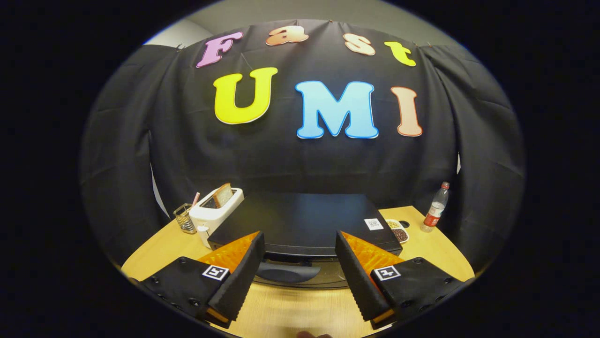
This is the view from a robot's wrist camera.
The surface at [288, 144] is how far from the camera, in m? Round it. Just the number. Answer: 0.59
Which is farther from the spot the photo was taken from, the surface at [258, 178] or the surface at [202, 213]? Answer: surface at [258, 178]
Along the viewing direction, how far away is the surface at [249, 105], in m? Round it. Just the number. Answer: 0.54
